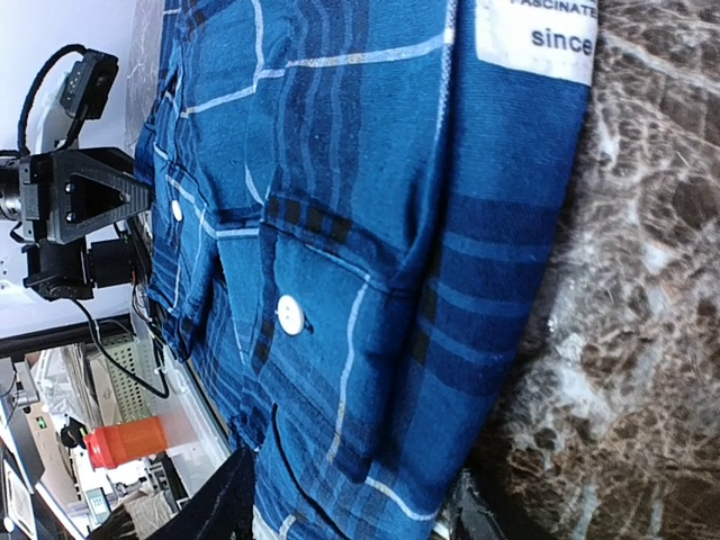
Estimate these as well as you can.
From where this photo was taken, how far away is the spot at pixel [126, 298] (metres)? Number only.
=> 0.672
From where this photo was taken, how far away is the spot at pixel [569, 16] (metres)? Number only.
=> 0.047
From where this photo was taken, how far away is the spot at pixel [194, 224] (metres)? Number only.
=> 0.190
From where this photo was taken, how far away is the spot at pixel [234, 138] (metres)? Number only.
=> 0.129
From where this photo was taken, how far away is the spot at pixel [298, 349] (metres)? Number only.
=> 0.114
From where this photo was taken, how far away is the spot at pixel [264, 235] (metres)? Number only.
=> 0.119
